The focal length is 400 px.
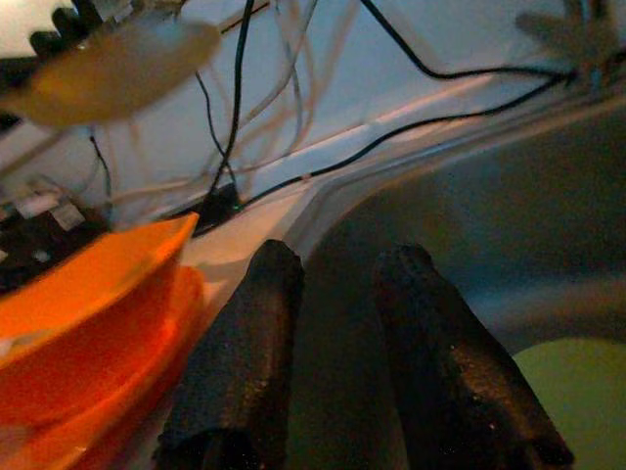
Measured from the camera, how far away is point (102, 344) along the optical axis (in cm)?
18.8

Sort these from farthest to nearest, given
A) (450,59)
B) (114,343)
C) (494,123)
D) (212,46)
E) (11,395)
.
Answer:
(450,59) → (494,123) → (114,343) → (11,395) → (212,46)

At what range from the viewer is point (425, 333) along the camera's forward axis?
0.223 feet

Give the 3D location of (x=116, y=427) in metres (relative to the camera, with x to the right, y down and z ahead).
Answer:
(-0.094, 0.094, 0.185)

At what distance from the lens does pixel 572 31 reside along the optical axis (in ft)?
0.957

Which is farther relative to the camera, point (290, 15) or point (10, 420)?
point (290, 15)

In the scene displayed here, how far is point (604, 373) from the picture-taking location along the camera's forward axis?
270 mm

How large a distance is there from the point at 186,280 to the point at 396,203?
19.4 cm

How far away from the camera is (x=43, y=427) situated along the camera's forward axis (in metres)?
0.207

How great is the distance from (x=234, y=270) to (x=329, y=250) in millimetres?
81

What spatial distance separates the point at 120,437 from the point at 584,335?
1.101ft

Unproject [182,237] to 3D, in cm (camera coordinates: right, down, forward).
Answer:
(-7.2, 0.3, 21.3)

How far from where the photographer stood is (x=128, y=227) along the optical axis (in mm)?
647

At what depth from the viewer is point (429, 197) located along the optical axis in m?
0.355

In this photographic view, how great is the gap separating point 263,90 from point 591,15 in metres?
0.326

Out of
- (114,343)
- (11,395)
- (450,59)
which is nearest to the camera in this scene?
(11,395)

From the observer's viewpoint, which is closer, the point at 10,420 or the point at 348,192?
the point at 10,420

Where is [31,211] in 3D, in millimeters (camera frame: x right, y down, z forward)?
(-423, -31, 580)

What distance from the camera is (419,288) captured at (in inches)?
3.04

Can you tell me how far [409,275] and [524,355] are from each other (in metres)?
0.291

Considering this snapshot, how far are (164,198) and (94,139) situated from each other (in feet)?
0.458

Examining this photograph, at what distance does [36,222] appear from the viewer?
1.896ft

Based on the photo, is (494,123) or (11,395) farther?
(494,123)
